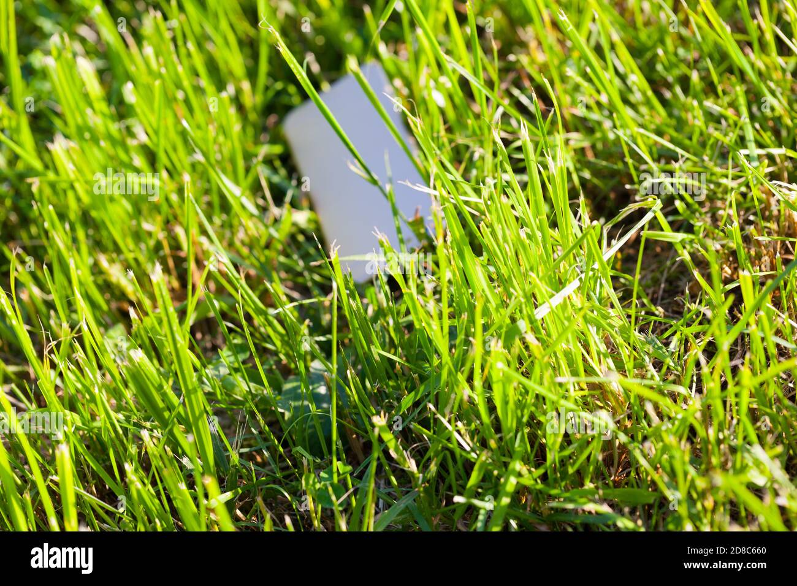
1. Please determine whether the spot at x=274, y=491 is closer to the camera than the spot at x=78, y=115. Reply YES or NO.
YES
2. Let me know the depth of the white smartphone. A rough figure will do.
558 mm
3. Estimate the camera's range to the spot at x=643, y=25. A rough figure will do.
572 mm
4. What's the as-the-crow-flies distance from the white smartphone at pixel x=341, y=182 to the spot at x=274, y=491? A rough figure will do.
183 mm
